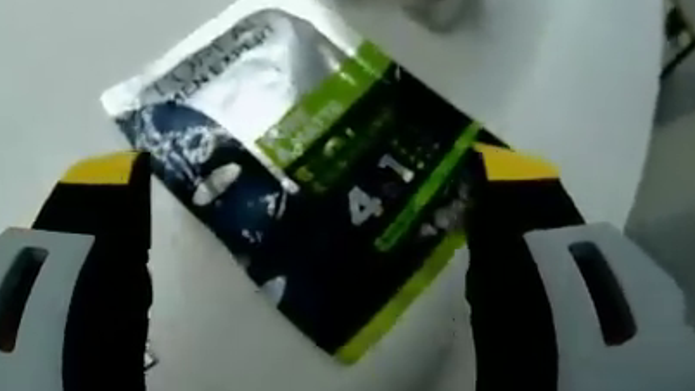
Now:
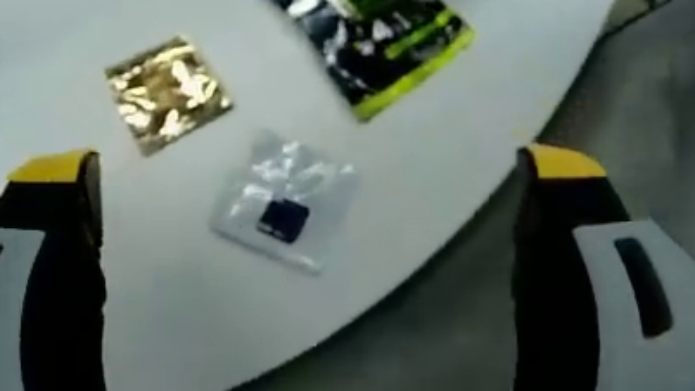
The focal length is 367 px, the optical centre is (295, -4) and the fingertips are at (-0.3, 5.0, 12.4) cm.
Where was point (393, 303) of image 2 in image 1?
out of view
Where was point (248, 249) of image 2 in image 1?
out of view
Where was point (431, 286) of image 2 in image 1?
out of view
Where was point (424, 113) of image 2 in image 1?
[447, 322]
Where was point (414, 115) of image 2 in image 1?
[430, 329]
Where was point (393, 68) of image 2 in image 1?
[391, 268]
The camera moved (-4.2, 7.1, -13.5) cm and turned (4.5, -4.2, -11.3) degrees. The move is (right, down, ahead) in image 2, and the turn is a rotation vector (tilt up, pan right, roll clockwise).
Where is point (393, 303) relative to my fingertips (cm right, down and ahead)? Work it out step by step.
Same point in image 1: out of view, so can't triangulate
Depth by eye ≈ 13.3 cm
Right of the camera ≈ 5.0 cm
Down from the camera ≈ 15.7 cm
Offset = (right, down, depth) - fingertips = (5.0, 15.7, 13.3) - (-0.3, 5.0, 12.4) = (5.3, 10.7, 0.9) cm
Between the fingers? no
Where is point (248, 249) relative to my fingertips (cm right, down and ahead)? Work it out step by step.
Same point in image 1: out of view, so can't triangulate
Depth by eye ≈ 15.0 cm
Right of the camera ≈ -2.4 cm
Down from the camera ≈ 12.6 cm
Offset = (right, down, depth) - fingertips = (-2.4, 12.6, 15.0) - (-0.3, 5.0, 12.4) = (-2.1, 7.6, 2.6) cm
Between the fingers? no
